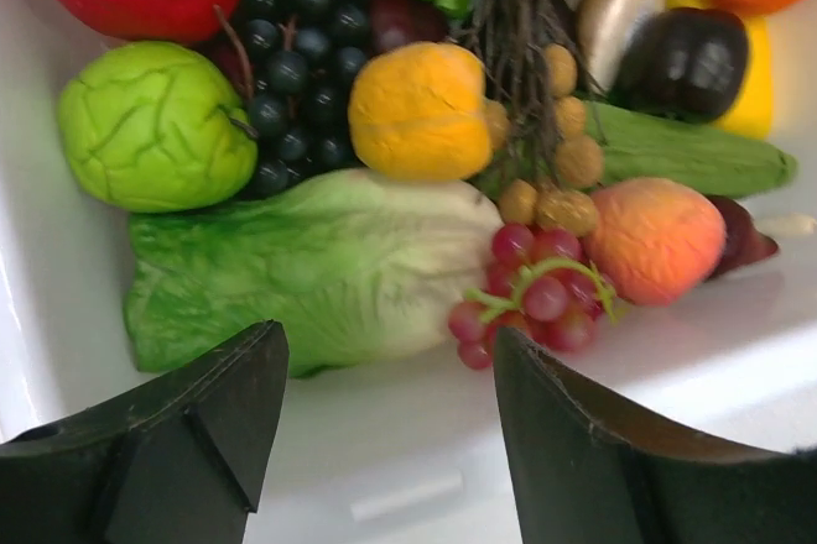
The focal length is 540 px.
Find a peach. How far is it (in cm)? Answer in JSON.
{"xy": [654, 244], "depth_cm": 24.1}
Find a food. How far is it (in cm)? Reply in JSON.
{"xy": [159, 147], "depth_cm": 18.9}
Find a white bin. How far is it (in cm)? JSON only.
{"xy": [774, 361], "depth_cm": 20.6}
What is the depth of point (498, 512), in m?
0.33
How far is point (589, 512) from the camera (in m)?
0.07
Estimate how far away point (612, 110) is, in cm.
30.0
